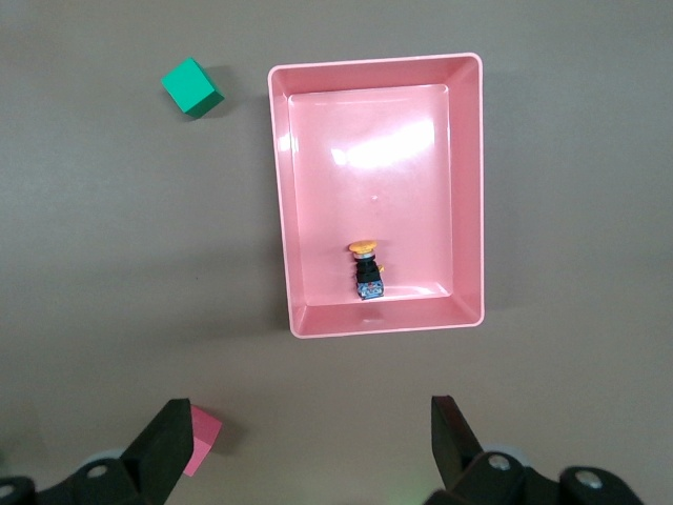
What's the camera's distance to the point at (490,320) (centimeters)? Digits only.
60.9
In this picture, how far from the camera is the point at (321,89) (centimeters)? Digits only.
53.9
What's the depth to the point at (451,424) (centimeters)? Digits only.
12.5
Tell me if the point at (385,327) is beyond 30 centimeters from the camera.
yes
